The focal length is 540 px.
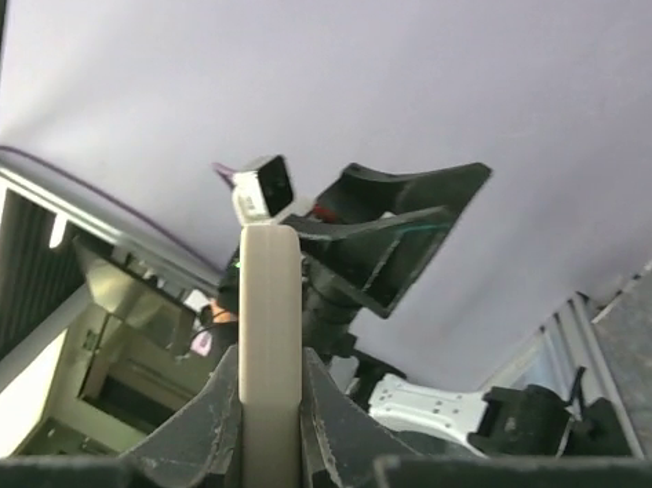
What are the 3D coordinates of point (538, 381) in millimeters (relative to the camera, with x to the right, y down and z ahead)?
(299, 194, 772)

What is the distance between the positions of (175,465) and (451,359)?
2.875 ft

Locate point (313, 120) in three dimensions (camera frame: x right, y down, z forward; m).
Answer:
(-0.018, -0.169, 0.757)

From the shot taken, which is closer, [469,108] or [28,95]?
[469,108]

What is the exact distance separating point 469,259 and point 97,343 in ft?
14.238

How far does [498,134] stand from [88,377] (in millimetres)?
4574

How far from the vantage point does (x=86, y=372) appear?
174.98 inches

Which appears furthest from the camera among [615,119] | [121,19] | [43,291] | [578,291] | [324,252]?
[43,291]

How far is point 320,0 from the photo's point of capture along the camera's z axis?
0.687 meters

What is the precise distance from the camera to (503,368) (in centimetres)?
87.8

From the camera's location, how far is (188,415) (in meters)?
0.091

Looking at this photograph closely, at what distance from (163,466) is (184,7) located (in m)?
0.753

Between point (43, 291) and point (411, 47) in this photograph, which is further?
point (43, 291)

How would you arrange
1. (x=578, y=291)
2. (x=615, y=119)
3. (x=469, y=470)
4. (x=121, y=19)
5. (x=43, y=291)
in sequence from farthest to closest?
(x=43, y=291), (x=578, y=291), (x=121, y=19), (x=615, y=119), (x=469, y=470)

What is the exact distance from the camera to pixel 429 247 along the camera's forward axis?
0.352 metres

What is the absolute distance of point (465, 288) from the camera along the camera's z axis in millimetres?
835

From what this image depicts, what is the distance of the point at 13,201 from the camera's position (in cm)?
326.3

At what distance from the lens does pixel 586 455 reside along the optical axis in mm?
546

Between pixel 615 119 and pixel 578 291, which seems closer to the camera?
pixel 615 119

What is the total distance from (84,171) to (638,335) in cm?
81.7

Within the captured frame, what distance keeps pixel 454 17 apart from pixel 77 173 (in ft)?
2.000

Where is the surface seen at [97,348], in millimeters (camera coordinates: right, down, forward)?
(-1982, 900, 4476)

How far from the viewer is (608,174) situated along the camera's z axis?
0.724 metres
